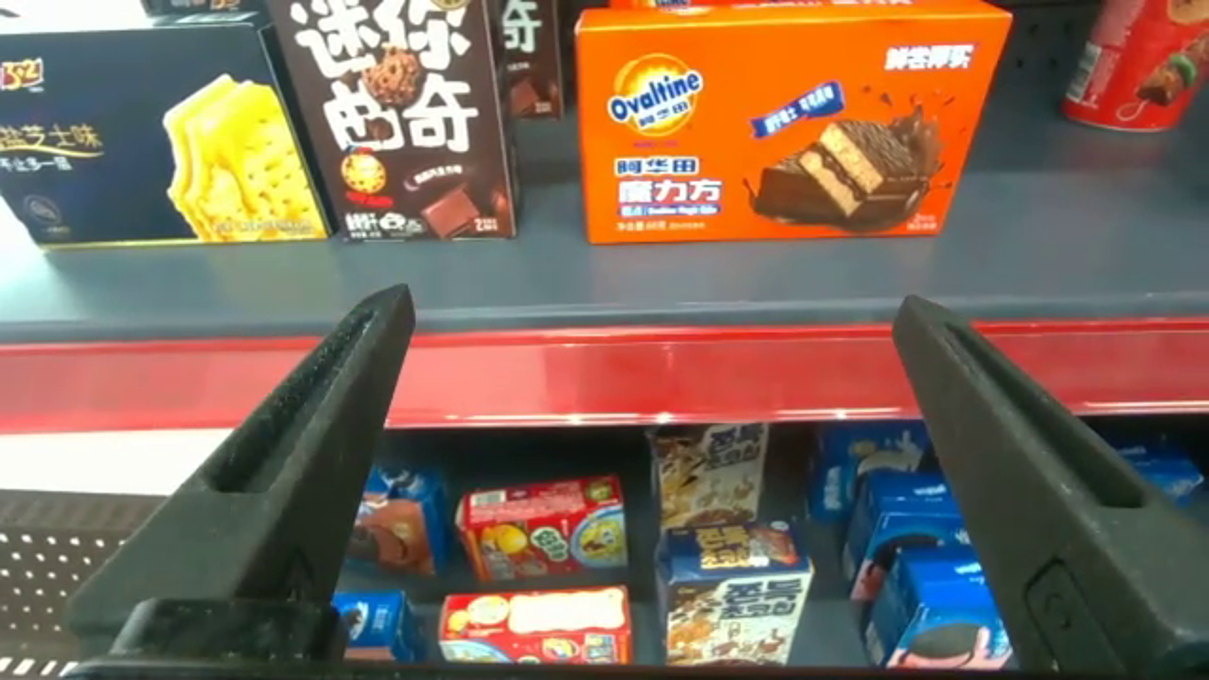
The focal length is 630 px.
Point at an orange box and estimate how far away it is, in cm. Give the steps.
Position in the image: (784, 123)
Edges: (581, 125), (977, 115)
Apparent span = sqrt((977 - 581)^2 + (125 - 115)^2) = 396 px
Real span ≈ 17.5 cm
Distance = focal length * real span / apparent span = 630 * 17.5 / 396 = 27.8 cm
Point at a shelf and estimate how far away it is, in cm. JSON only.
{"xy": [624, 369], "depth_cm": 26.5}
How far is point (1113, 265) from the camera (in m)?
0.288
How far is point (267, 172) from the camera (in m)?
0.306
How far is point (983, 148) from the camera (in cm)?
39.6
